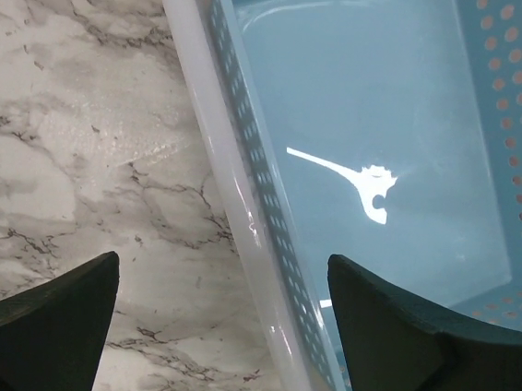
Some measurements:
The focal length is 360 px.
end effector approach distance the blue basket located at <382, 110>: 0.164m
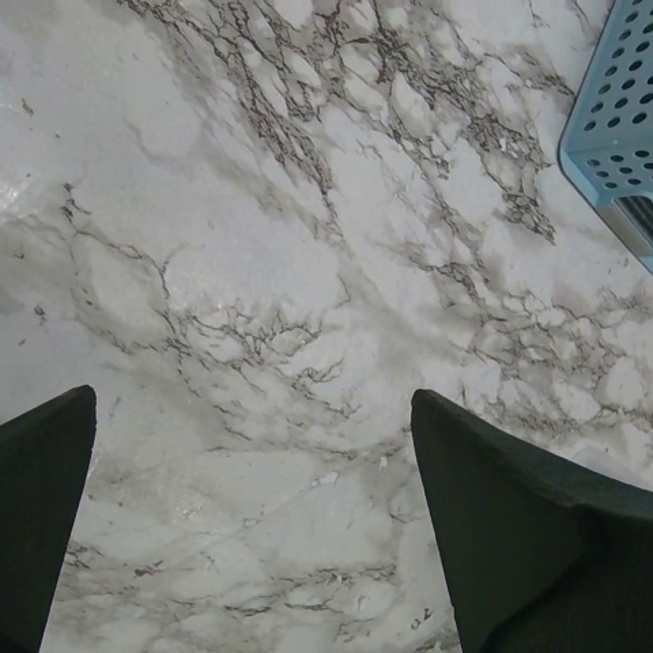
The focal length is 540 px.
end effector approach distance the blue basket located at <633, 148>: 0.236m
